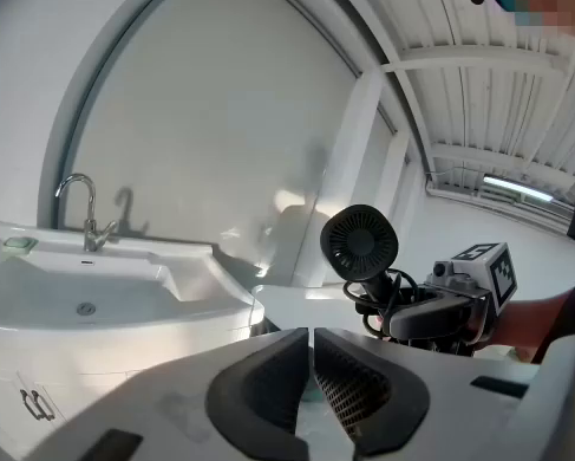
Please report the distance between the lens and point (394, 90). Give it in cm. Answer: 138.0 cm.
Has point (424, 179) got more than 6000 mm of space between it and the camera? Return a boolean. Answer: False
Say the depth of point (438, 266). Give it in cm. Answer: 18.2 cm.
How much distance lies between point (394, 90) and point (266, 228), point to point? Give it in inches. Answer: 74.5 in.
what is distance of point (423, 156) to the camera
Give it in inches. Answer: 90.4 in.
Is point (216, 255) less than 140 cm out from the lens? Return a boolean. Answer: True
